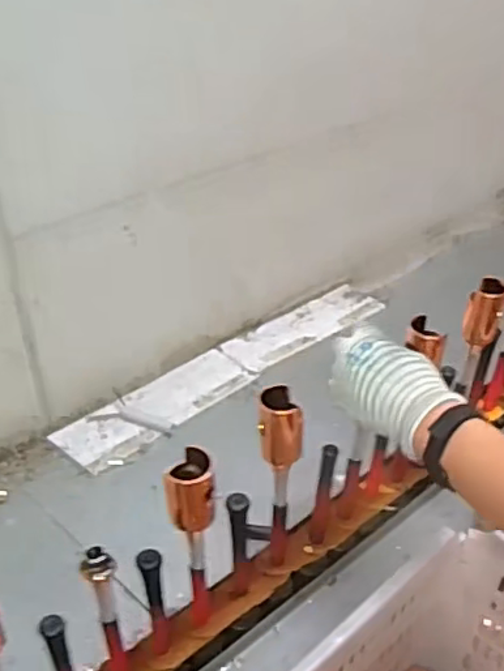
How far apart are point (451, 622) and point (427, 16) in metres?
1.00

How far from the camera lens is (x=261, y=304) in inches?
49.06

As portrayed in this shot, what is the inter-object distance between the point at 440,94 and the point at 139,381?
2.566 feet

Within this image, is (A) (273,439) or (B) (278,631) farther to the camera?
(B) (278,631)

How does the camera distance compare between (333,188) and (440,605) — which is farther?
(333,188)

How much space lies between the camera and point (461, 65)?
1.44 metres

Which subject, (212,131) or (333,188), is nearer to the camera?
(212,131)

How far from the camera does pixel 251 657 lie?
0.72m

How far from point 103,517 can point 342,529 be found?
0.952 ft

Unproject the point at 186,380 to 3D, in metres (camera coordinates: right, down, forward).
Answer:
(-0.095, 0.072, 1.112)

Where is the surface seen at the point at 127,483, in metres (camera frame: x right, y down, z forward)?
(-0.157, 0.190, 0.932)

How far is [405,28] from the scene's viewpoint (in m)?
1.32

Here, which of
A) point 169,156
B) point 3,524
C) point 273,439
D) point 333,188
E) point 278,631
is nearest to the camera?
point 273,439

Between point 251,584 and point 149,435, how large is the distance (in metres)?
0.30

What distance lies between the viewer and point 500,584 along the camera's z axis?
2.498 feet

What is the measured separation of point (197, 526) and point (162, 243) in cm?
50.6

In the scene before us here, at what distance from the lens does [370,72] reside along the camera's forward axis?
129.6cm

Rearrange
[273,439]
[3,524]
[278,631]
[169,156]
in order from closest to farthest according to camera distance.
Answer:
[273,439], [278,631], [3,524], [169,156]

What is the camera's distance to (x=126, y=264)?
39.87 inches

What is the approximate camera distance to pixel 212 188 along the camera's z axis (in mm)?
1093

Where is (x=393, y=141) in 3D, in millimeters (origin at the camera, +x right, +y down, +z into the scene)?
(255, -330, 1397)

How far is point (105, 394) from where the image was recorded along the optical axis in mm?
1073

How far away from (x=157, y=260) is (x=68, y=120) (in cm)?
21.7
